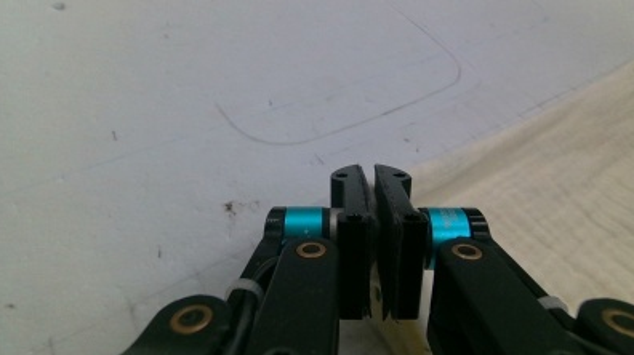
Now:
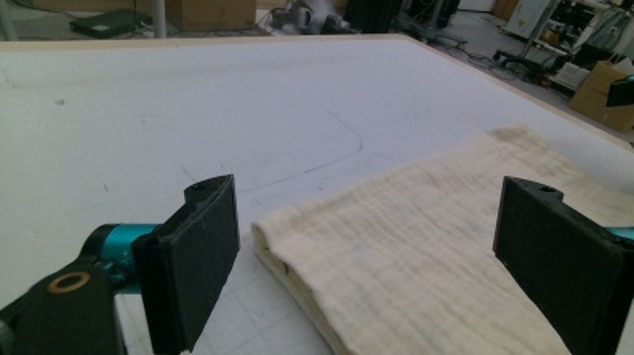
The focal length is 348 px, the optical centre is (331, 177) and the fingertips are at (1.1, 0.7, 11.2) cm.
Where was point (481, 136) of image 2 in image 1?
out of view
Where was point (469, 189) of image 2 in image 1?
out of view
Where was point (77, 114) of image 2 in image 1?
[81, 24]
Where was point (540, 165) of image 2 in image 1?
out of view
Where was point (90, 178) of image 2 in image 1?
[94, 121]
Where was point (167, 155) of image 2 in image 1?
[197, 87]
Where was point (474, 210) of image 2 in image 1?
out of view
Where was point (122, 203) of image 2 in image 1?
[136, 160]
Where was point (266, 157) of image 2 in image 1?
[330, 90]
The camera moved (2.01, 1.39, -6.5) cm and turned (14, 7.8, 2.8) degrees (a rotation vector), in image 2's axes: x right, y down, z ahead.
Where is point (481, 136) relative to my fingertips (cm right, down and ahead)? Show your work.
Same point in image 1: out of view, so can't triangulate
Estimated depth ≈ 33.2 cm
Right of the camera = (x - centre x) · depth / focal length = (481 - 331) · 33.2 / 348 = 14.3 cm
Down from the camera = (y - centre y) · depth / focal length = (136 - 177) · 33.2 / 348 = -3.9 cm
Offset = (right, down, depth) - fingertips = (14.3, -3.9, 33.2) - (1.1, 0.7, 11.2) = (13.2, -4.6, 22.0) cm
Between the fingers? no
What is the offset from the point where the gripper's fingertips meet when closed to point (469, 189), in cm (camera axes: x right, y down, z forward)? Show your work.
Same point in image 1: out of view, so can't triangulate
Estimated depth ≈ 26.8 cm
Right of the camera = (x - centre x) · depth / focal length = (469 - 331) · 26.8 / 348 = 10.6 cm
Down from the camera = (y - centre y) · depth / focal length = (189 - 177) · 26.8 / 348 = 0.9 cm
Offset = (right, down, depth) - fingertips = (10.6, 0.9, 26.8) - (1.1, 0.7, 11.2) = (9.5, 0.2, 15.6) cm
Between the fingers? no
